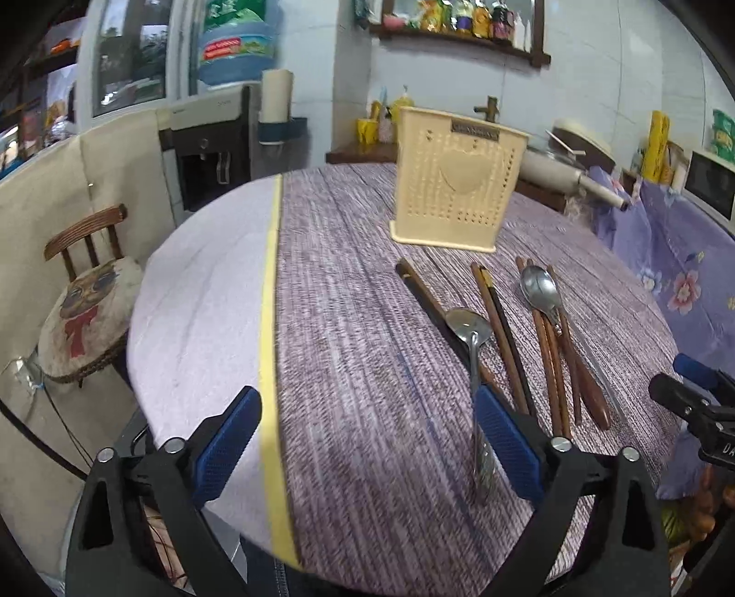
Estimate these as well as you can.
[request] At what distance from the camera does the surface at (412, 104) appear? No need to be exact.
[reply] About 98 centimetres.
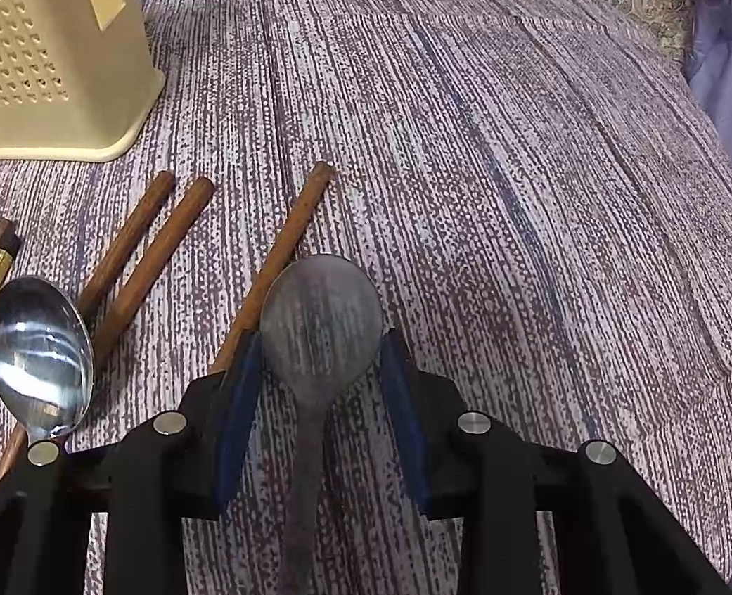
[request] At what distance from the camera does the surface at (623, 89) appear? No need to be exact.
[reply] About 21 centimetres.
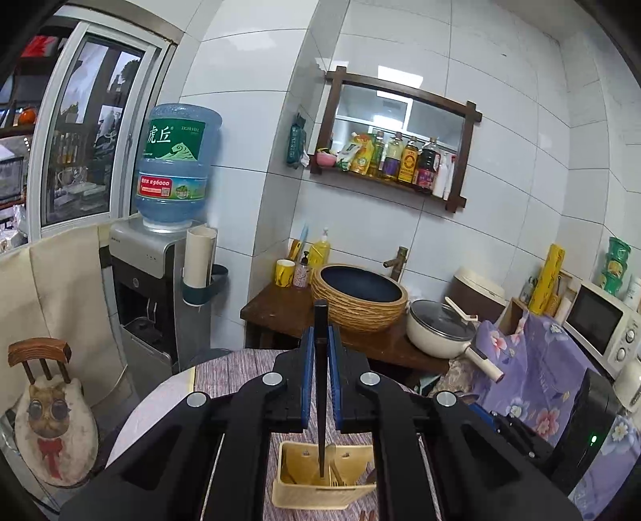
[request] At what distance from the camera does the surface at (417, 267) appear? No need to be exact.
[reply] About 114 centimetres.
